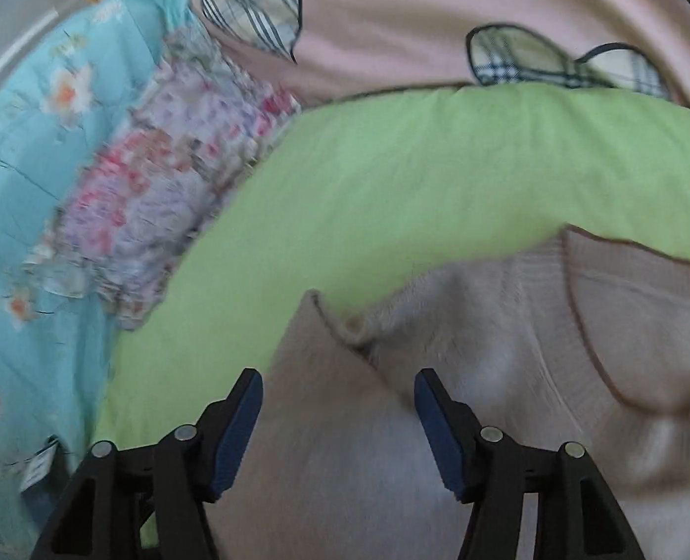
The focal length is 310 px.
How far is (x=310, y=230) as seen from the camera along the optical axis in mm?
267

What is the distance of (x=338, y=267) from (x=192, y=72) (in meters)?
0.39

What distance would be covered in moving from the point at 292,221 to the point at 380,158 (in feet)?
0.34

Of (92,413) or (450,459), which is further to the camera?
(92,413)

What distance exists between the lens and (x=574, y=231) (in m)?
0.13

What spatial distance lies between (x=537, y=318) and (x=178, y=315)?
1.203 ft

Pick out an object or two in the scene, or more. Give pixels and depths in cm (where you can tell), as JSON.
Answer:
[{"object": "sweater", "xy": [488, 366], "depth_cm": 13.6}, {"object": "neckline", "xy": [647, 336]}]

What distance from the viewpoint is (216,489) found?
0.192 ft

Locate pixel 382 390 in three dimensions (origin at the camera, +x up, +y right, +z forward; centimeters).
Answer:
(-5.8, 2.0, 15.3)

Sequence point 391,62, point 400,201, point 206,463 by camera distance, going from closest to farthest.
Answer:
point 206,463 < point 400,201 < point 391,62

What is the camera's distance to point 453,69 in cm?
24.6

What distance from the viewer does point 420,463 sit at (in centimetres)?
12.5

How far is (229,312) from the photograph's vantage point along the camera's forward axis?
0.928 feet

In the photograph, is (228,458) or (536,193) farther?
(536,193)

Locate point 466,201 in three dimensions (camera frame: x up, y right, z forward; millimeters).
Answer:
(56, 85, 197)

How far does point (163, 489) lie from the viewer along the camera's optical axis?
1.89 inches

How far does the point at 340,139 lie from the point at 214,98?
22.8cm

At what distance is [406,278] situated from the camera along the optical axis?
195 millimetres
